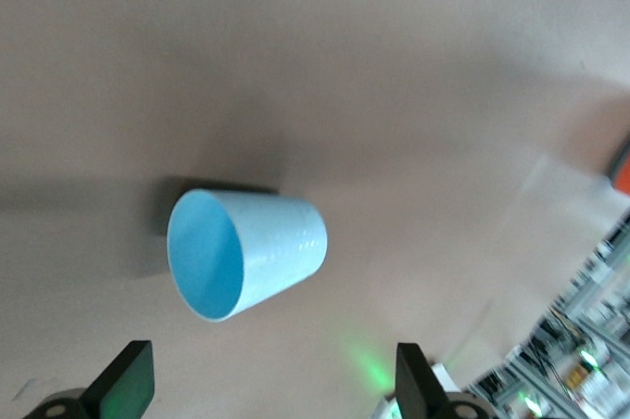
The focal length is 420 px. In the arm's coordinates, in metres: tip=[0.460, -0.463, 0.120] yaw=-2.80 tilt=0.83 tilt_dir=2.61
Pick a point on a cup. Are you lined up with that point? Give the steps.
Cup: pixel (246, 252)
Where the gripper would land if lowered straight down: (154, 203)
Gap right in the image ≈ 0.025 m
Gap up in the image ≈ -0.005 m
Image right, in the arm's axes = (cos(yaw), sin(yaw)) = (cos(-2.80), sin(-2.80)) = (-0.942, -0.335)
Image up, in the arm's axes = (-sin(yaw), cos(yaw)) = (0.335, -0.942)
Move = gap right × image right + gap up × image up = 0.025 × (-0.942, -0.335) + (-0.005) × (0.335, -0.942) = (-0.025, -0.004) m
Goal = tip + move = (0.460, -0.463) + (-0.025, -0.004) = (0.435, -0.467) m
Distance to move = √((-0.025)² + (-0.004)²) = 0.025 m
Lined up (within 0.02 m)? 0.025 ≥ 0.02, so no
